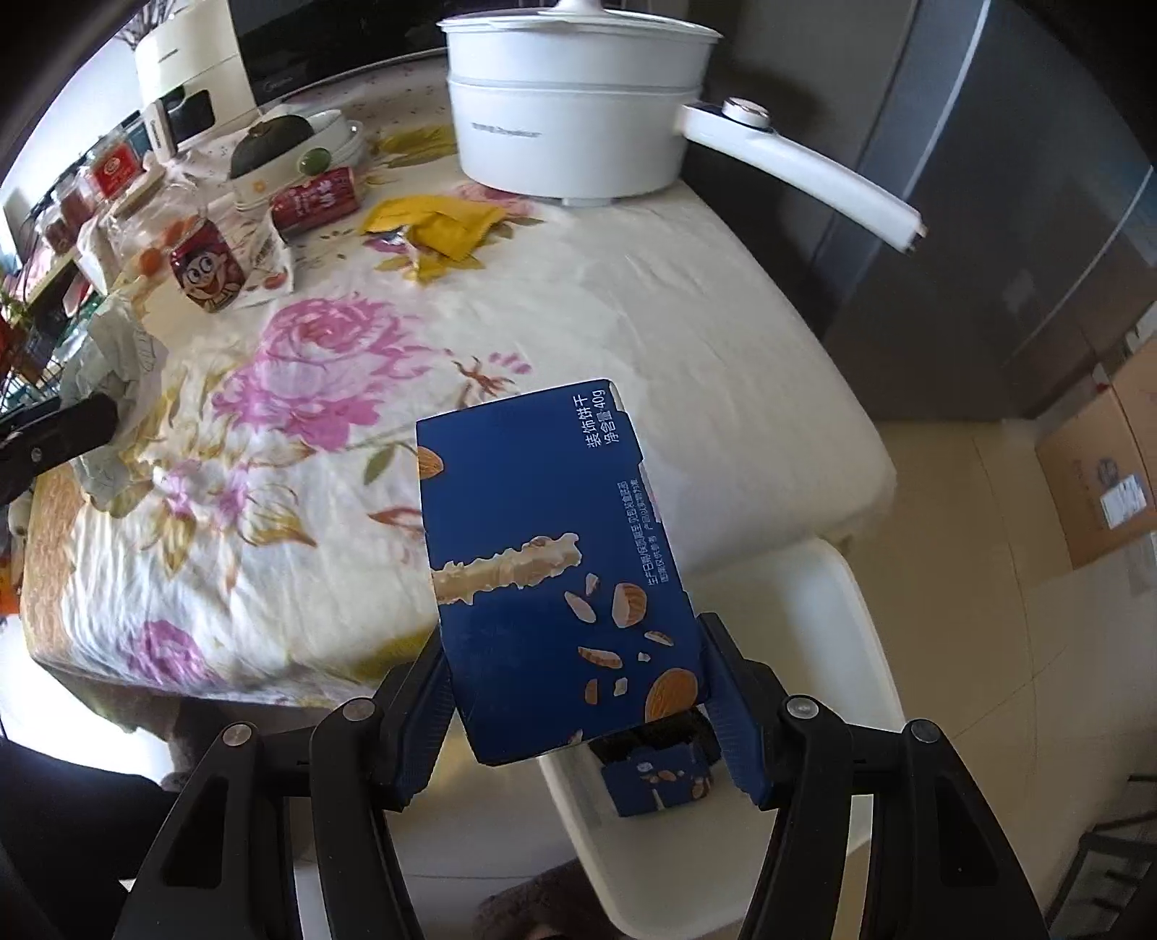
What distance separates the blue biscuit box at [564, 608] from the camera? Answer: 10.1 cm
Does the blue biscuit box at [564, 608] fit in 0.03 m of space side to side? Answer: No
